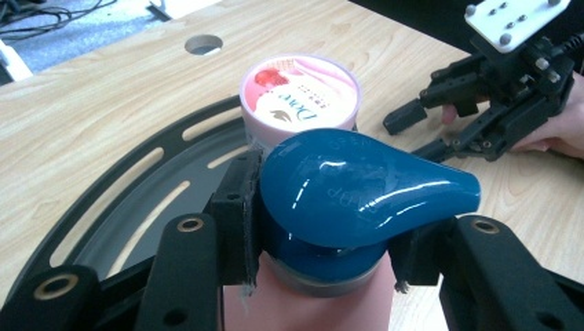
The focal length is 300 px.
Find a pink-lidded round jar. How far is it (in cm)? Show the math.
Position in the image: (299, 91)
Opposite edges: (242, 114), (354, 80)
Size in the image = sqrt((354 - 242)^2 + (114 - 80)^2) = 117 px
Actual size: about 9.7 cm
Distance from the camera = focal length * actual size / size in the image = 300 * 9.7 / 117 = 24.9 cm
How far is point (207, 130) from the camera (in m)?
0.287
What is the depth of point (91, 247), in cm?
22.3
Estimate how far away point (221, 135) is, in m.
0.295
